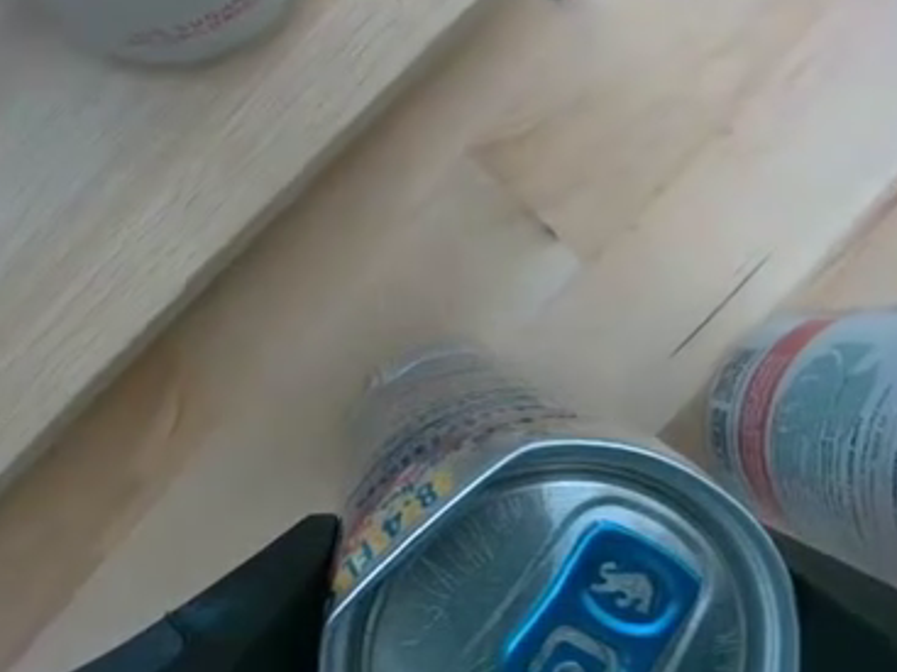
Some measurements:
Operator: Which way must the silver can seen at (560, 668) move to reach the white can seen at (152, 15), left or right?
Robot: Left.
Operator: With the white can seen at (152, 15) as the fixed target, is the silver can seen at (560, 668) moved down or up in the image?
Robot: Up.
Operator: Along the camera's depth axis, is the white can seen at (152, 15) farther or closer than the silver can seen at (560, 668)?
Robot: Farther.
